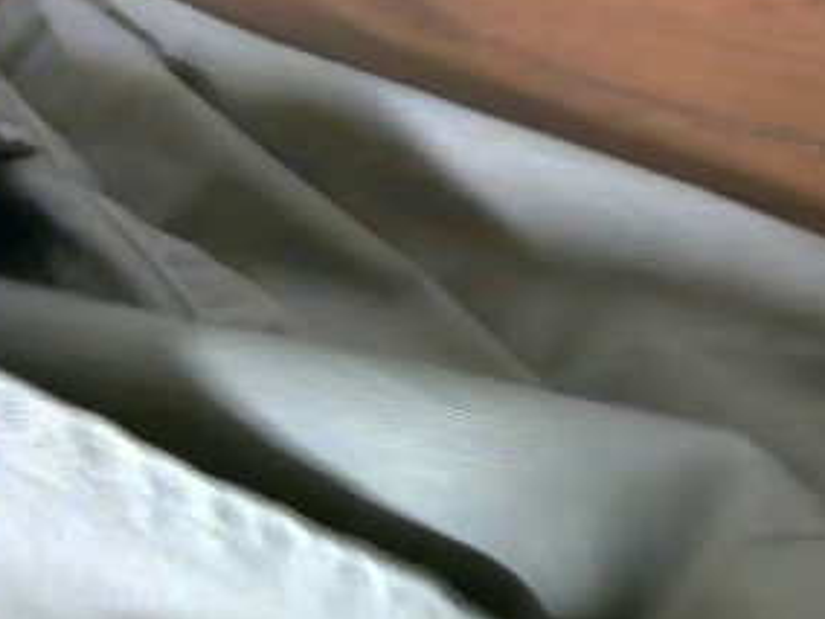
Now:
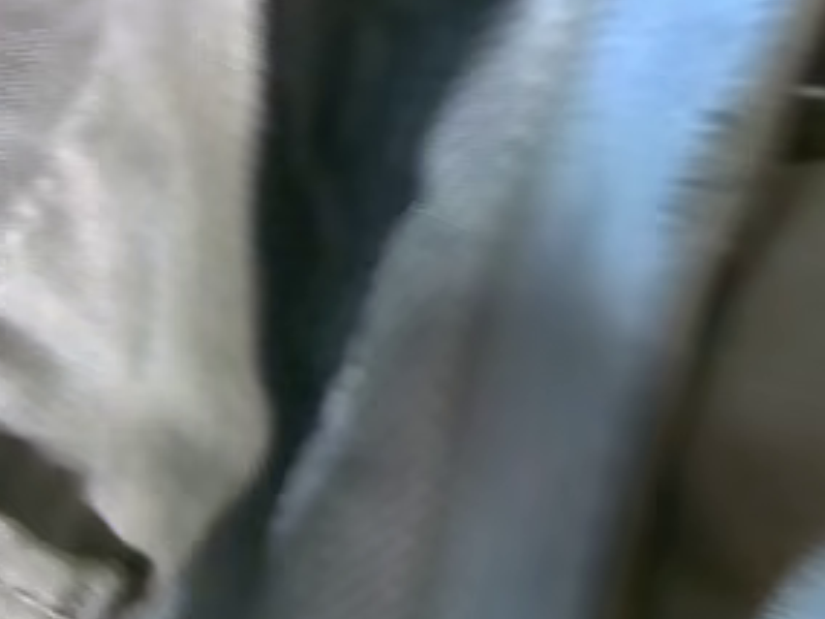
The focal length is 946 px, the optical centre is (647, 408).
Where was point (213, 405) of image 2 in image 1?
out of view
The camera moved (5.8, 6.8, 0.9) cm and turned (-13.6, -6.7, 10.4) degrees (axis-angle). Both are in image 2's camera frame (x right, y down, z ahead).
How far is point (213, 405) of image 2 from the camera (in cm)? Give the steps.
In image 1: out of view, so can't triangulate
Estimated depth: about 13.5 cm
